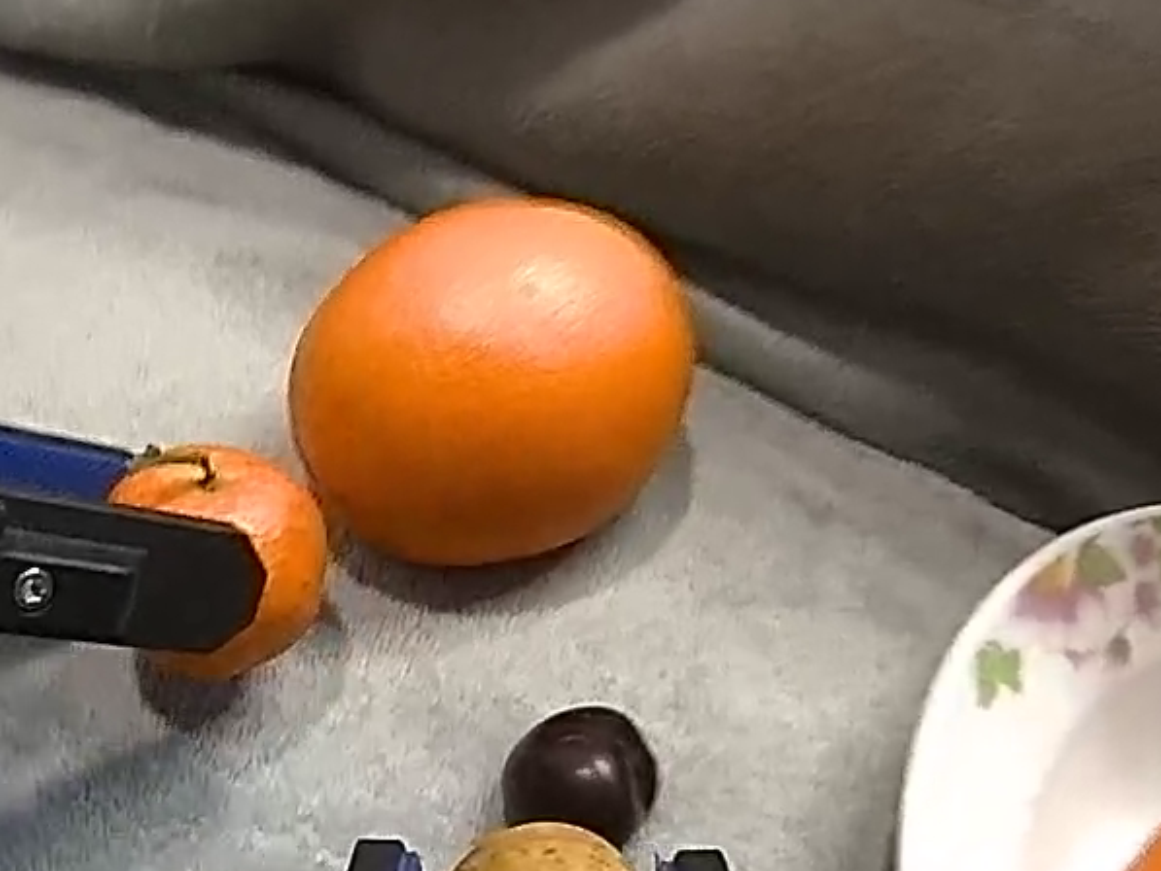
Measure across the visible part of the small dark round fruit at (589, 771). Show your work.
Real size ≈ 2.3 cm
Edge pixels: (509, 756), (658, 785)
Size in pixels = √((658 − 509)² + (785 − 756)²) = 152 px
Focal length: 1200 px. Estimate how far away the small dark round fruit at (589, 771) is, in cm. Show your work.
Distance = focal length × real size ÷ size in pixels = 1200 × 2.3 ÷ 152 = 18.2 cm
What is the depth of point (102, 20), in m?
0.299
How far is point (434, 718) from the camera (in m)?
0.199
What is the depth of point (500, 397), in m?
0.187
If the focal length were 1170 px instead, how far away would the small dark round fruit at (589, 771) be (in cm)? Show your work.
Distance = focal length × real size ÷ size in pixels = 1170 × 2.3 ÷ 152 = 17.7 cm
